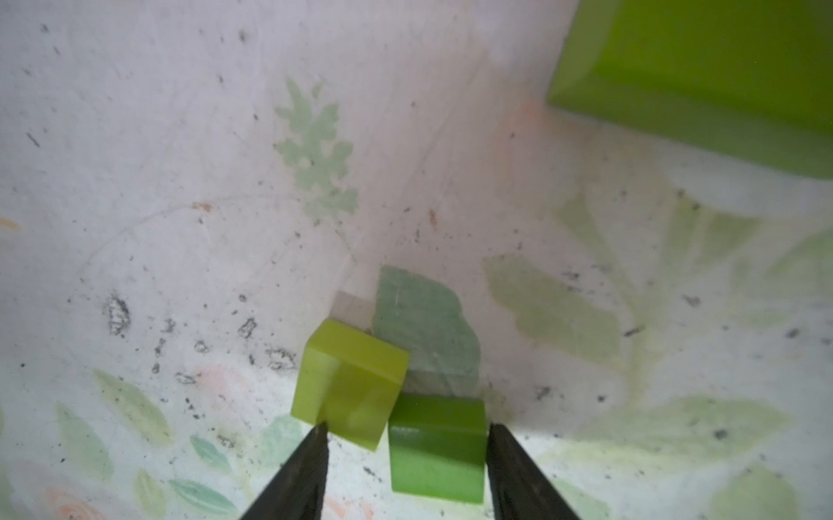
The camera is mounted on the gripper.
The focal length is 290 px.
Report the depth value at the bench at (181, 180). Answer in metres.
0.091 metres

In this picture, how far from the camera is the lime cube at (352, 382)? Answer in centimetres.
8.6 centimetres

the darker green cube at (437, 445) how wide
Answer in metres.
0.029 metres

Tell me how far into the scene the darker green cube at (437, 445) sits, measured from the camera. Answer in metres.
0.089 metres

